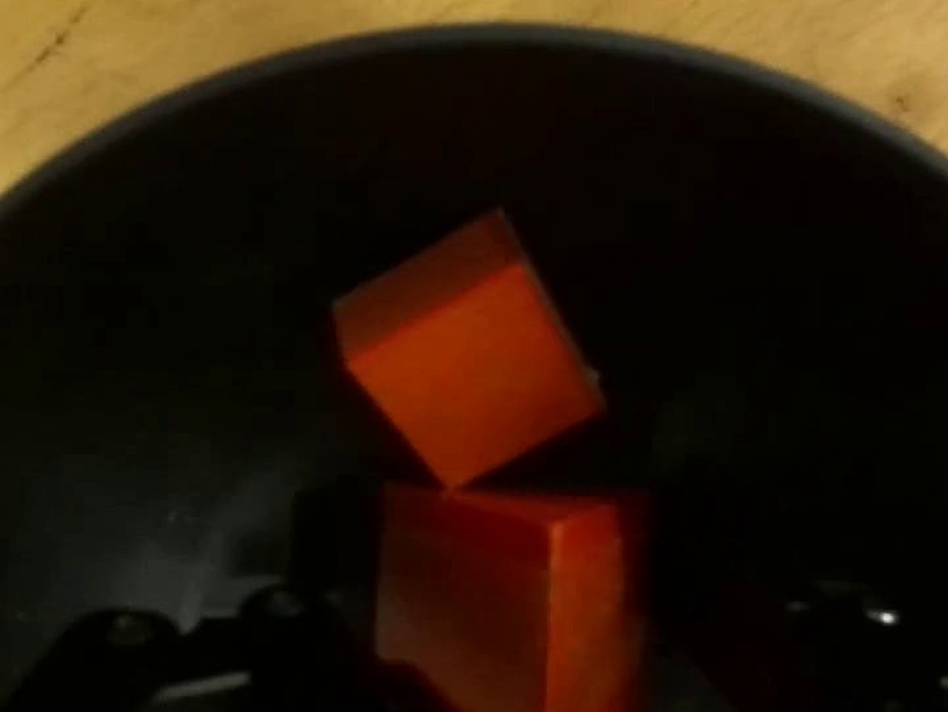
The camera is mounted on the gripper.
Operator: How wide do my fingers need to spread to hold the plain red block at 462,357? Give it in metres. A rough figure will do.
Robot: I'd say 0.03 metres.
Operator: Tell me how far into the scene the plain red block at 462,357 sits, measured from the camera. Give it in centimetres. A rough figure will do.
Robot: Somewhere near 14 centimetres.
